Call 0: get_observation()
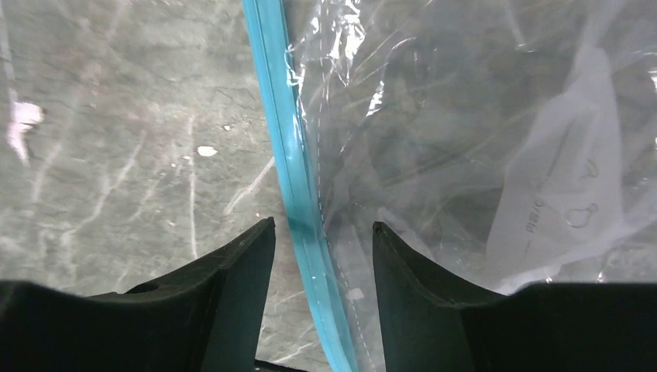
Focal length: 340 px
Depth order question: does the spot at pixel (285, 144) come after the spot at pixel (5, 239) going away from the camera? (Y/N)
N.

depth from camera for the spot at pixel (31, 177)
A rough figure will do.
Close to 16 cm.

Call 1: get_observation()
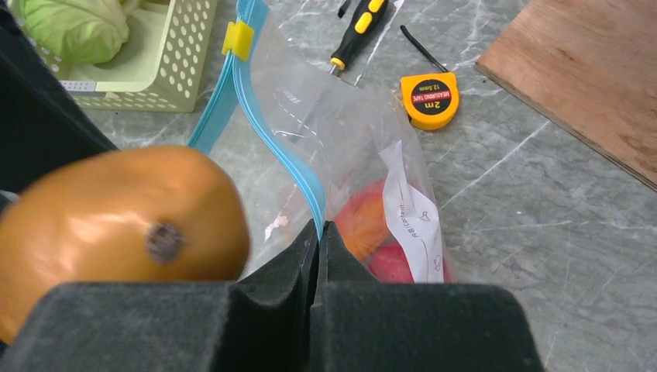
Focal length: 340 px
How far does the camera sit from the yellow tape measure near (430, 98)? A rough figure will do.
34 cm from the camera.

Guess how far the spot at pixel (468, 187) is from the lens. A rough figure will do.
The depth is 34 cm.

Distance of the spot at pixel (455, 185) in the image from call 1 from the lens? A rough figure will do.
Roughly 34 cm from the viewpoint.

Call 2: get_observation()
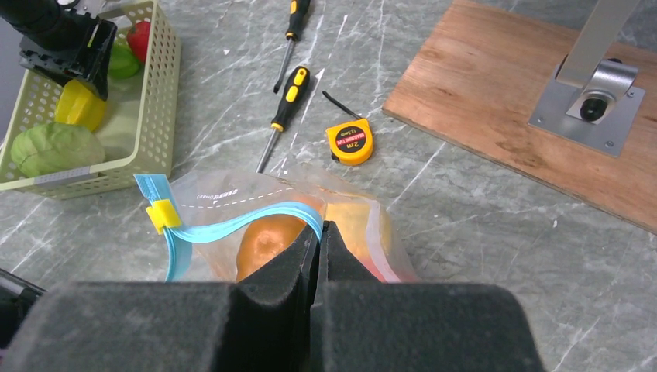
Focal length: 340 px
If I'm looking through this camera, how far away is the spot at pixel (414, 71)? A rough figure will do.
Estimated at 46 cm.

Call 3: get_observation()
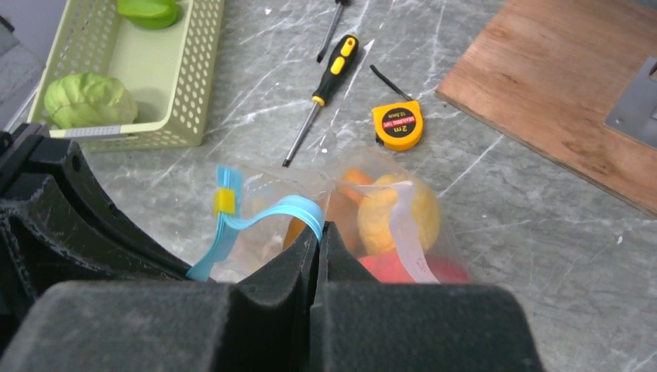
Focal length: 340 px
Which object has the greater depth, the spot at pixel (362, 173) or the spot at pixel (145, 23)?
The spot at pixel (145, 23) is more distant.

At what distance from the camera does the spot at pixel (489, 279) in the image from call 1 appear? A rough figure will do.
Approximately 32 cm.

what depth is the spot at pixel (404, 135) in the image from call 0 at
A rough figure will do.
The camera is 14 cm from the spot at pixel (404, 135) in the image from call 0.

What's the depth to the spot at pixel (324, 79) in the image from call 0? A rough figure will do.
Approximately 13 cm.

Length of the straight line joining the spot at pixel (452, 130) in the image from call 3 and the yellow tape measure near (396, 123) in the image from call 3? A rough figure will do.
It comes to 7 cm.

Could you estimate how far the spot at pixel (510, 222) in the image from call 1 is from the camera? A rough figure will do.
Estimated at 32 cm.

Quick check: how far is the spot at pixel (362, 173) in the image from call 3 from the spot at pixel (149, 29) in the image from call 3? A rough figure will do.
Looks like 44 cm.

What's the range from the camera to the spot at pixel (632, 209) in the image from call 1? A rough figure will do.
Roughly 31 cm.

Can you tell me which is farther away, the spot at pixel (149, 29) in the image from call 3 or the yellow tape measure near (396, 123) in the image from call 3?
That's the spot at pixel (149, 29) in the image from call 3.

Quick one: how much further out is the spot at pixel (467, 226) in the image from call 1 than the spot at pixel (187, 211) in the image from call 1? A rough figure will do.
It's 25 cm farther away.

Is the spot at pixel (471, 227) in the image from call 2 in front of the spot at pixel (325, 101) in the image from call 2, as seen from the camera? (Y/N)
Y.

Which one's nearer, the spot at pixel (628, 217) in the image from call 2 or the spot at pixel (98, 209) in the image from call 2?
It looks like the spot at pixel (628, 217) in the image from call 2 is nearer.

